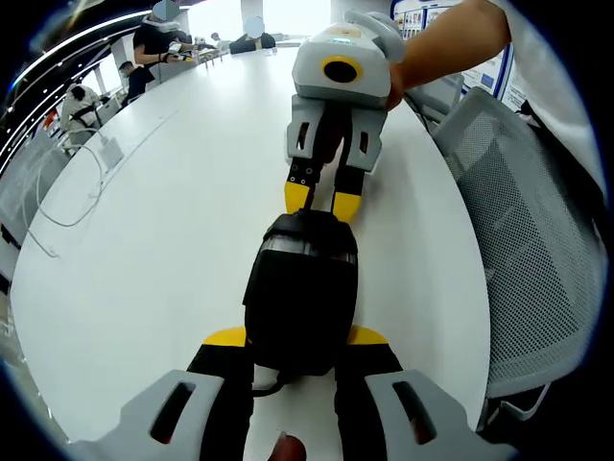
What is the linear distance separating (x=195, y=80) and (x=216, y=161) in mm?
754

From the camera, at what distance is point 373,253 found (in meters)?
0.178

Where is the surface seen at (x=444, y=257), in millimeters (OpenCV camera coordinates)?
(150, 25, 175)

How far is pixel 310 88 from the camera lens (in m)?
0.130

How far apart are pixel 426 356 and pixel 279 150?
289mm

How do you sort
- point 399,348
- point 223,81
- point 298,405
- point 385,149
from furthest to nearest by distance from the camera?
point 223,81
point 385,149
point 399,348
point 298,405

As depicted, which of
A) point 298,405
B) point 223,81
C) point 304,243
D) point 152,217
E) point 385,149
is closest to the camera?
point 304,243

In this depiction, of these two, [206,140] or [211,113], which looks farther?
[211,113]

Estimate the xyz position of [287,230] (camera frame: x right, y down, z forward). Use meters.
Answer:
(-0.006, -0.001, 0.076)

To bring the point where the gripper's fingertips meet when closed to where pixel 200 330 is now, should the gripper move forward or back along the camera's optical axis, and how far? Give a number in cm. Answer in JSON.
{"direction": "forward", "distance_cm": 2.1}

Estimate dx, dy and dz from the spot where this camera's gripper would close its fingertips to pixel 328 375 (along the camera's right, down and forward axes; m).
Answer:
(0.015, 0.042, 0.003)

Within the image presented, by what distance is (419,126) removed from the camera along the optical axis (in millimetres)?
328

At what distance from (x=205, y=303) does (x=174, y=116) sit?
46.9 cm

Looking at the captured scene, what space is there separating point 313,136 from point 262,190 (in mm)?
85

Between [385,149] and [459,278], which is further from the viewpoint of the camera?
[385,149]

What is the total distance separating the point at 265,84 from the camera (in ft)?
1.457

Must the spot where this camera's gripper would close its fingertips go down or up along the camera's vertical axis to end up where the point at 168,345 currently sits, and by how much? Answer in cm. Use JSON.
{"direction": "down", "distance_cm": 3.7}

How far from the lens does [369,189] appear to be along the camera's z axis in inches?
8.63

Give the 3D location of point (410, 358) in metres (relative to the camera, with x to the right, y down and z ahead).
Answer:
(0.089, 0.103, 0.127)

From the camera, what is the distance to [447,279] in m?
0.162

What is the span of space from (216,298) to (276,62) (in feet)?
3.199

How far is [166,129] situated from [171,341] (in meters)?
0.419

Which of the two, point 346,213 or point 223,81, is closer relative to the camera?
point 346,213

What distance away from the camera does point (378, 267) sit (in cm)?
17.0

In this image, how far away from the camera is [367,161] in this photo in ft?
0.513

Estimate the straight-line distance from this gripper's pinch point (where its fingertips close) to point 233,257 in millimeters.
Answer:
94

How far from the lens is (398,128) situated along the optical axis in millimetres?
312
